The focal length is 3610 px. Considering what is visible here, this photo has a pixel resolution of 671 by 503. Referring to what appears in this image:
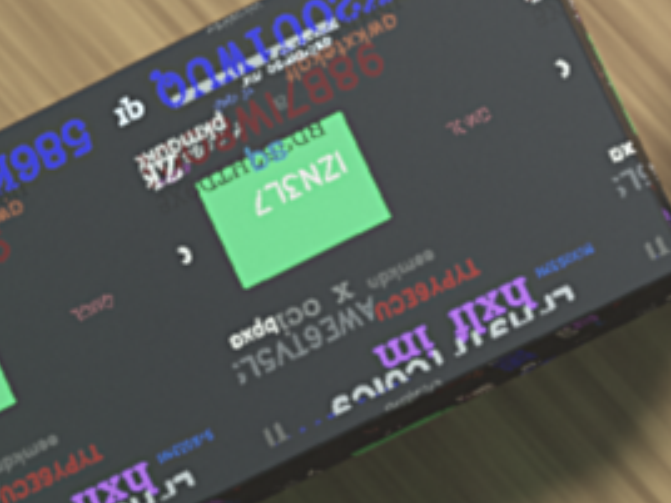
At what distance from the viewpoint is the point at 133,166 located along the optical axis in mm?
804

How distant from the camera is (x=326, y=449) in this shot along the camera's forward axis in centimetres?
80.3

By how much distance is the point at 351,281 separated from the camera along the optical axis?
793 mm

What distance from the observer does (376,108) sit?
795 mm

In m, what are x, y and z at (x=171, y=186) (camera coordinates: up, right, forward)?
(0.014, -0.036, 0.802)

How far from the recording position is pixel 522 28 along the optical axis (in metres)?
0.791

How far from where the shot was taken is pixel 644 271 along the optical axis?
78.2cm

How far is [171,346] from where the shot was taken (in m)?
0.799

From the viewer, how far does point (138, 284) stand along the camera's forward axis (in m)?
0.801
